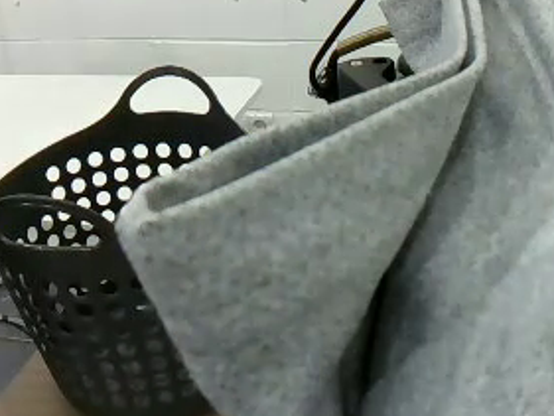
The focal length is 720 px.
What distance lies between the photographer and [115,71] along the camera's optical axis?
1.866 m

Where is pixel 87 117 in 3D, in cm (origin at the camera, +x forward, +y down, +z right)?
(122.5, -15.7, -33.5)

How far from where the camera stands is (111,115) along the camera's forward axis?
2.177ft

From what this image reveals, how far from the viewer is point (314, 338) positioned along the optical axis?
3.59 inches

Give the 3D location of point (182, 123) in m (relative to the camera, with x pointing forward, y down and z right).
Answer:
(0.654, -0.078, -0.088)

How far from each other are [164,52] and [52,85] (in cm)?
48.6

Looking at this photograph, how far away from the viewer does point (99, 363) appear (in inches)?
20.98

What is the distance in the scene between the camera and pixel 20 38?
1.893 m

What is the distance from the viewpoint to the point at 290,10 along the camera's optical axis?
66.05 inches

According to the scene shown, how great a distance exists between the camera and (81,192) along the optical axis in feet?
2.251

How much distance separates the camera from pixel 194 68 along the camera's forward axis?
5.898ft

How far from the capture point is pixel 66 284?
480mm

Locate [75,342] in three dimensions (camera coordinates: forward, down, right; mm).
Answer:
(520, 103, -151)
